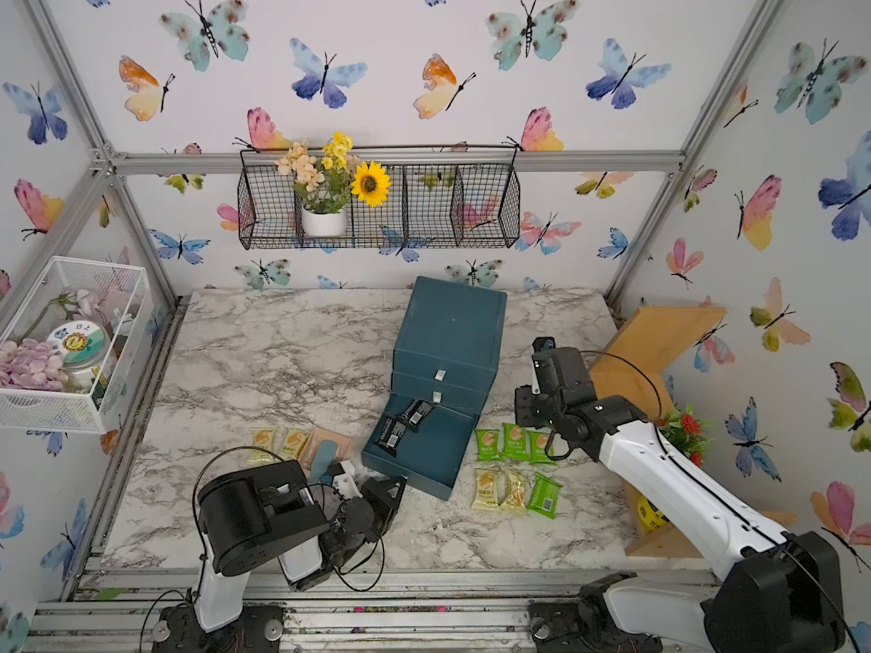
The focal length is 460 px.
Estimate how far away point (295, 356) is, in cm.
110.5
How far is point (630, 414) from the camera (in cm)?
58.0
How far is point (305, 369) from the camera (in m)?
1.08
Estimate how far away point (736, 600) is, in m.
0.41
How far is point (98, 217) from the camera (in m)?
0.97
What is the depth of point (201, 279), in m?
1.23
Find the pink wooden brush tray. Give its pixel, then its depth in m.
(321, 448), 0.951 m
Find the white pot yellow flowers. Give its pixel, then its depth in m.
(329, 176), 0.869 m
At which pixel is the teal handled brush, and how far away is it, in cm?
(325, 457), 93.4 cm
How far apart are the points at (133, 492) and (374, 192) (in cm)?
73.6
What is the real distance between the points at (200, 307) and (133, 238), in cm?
22.6
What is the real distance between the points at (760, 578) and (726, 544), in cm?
3.8
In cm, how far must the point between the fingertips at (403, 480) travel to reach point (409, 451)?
7.8
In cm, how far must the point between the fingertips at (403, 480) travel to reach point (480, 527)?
16.4
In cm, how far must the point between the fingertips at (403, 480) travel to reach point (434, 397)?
16.9
